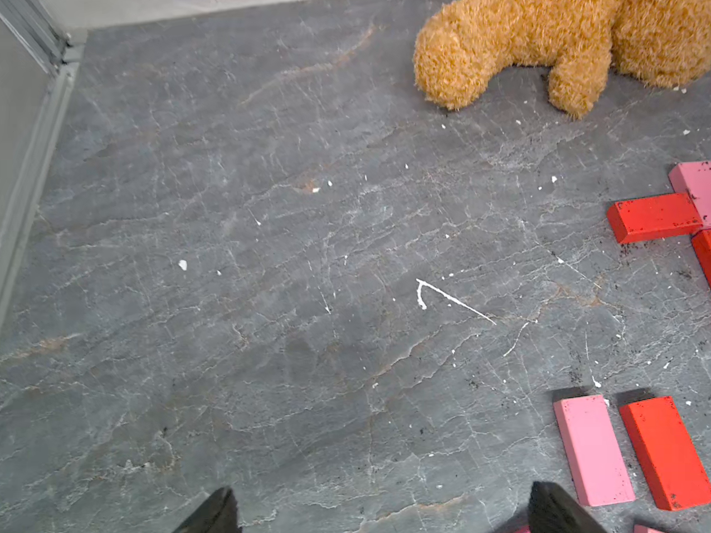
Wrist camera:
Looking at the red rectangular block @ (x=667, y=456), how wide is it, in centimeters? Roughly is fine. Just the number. 3
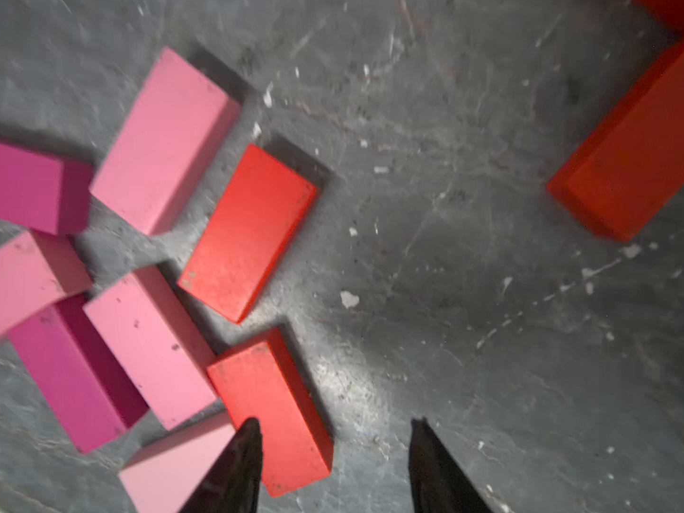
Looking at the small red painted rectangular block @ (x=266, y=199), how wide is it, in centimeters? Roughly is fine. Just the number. 3
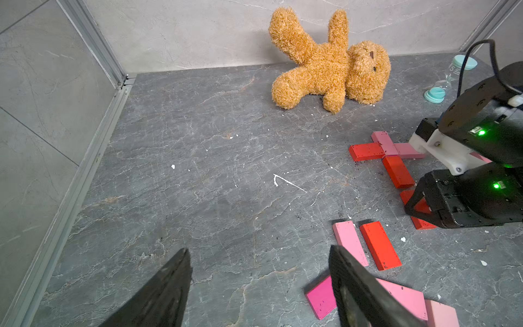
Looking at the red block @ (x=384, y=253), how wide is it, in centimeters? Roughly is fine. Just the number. 3
